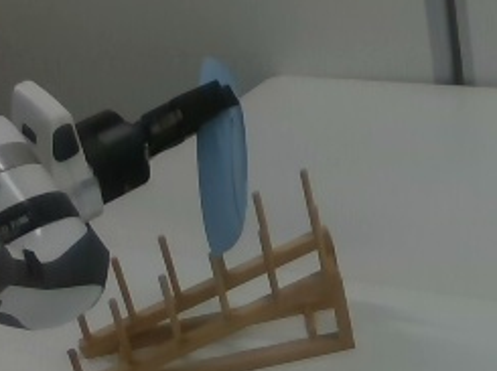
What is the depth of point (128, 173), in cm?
111.4
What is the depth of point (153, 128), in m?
1.119
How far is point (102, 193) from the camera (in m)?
1.126
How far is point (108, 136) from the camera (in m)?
1.100
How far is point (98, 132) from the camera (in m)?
1.099
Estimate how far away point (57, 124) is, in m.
1.038
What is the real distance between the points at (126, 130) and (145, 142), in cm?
1.9
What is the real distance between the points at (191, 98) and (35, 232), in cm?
24.3
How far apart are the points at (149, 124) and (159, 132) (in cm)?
1.3
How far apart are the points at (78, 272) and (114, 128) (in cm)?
19.9
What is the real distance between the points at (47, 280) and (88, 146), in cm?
20.3
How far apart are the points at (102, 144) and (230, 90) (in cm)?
15.0
